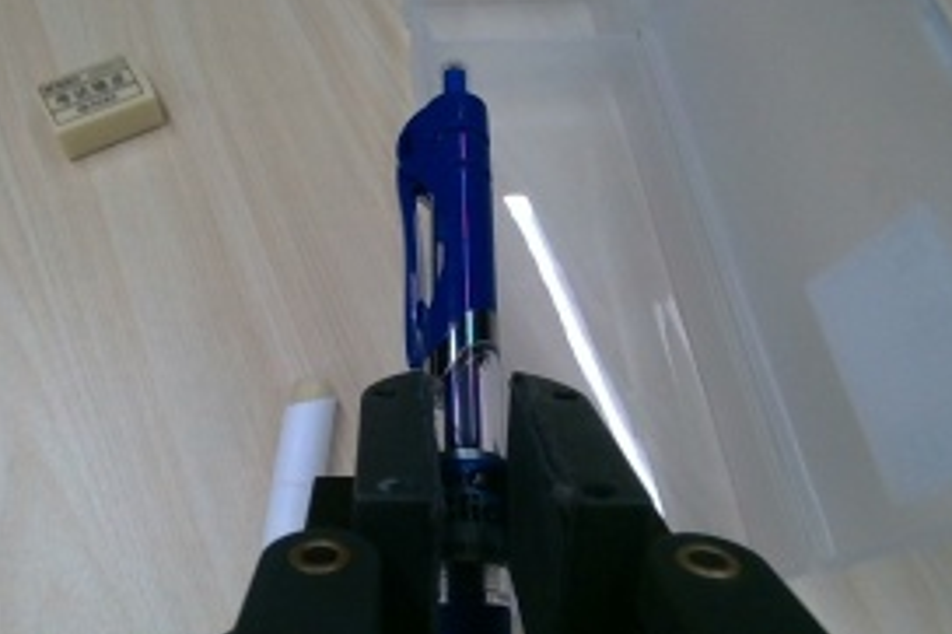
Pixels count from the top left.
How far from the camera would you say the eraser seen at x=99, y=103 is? About 22.8 cm.
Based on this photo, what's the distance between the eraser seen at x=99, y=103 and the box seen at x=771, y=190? About 19.2 cm.
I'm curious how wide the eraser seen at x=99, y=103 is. About 3.0 cm.
